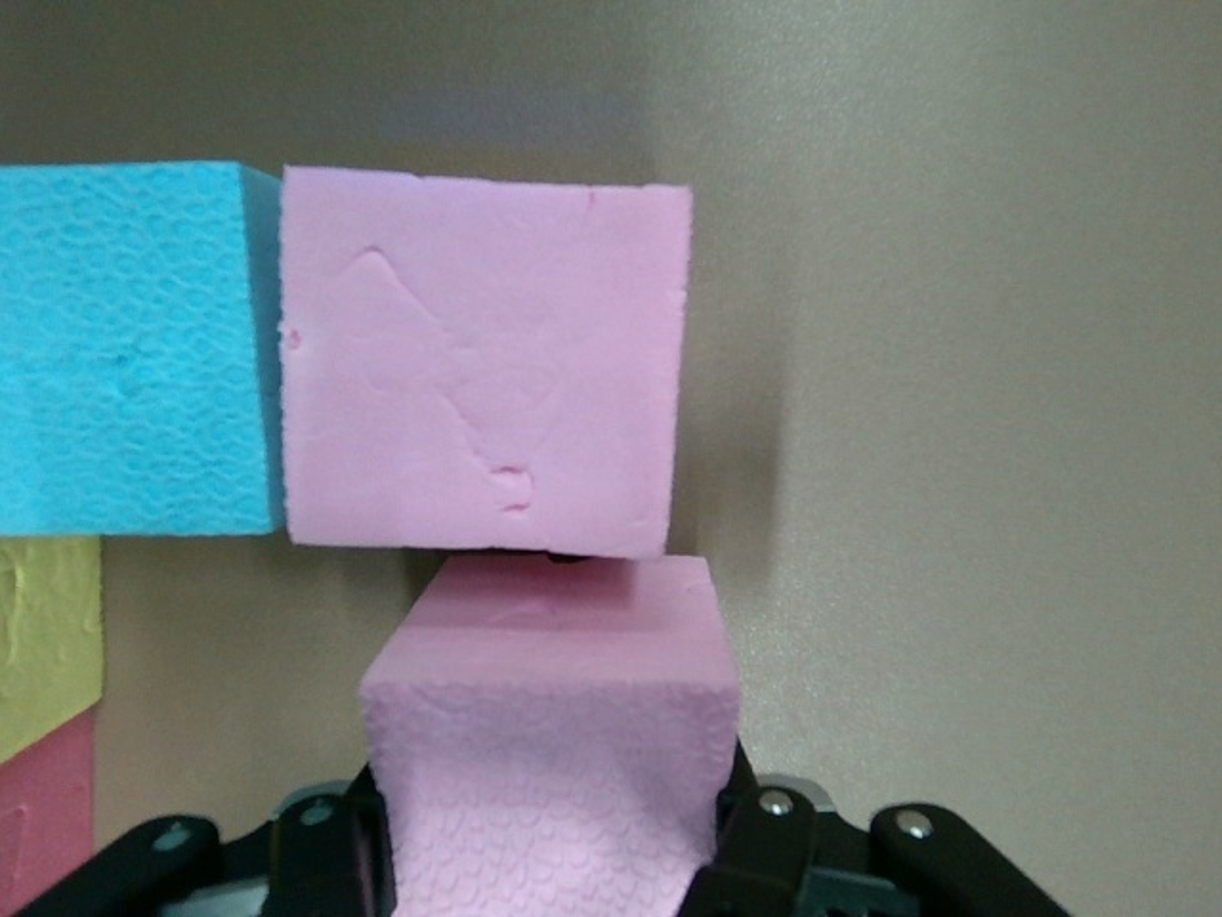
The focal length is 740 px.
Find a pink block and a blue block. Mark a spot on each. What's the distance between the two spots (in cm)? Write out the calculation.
Pink block: pixel (548, 702), depth ≈ 11.2 cm
Blue block: pixel (138, 268), depth ≈ 11.4 cm
Offset in the image plane ≈ 9.3 cm
Depth offset = 11.4 − 11.2 = 0.2 cm
Distance = √(offset in the image plane² + depth offset²) = √(9.3² + 0.2²) = 9.3 cm
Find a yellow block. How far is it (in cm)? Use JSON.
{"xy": [48, 574], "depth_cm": 16.7}
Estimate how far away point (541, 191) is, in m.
0.112
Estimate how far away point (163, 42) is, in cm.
16.8
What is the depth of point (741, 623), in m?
0.186
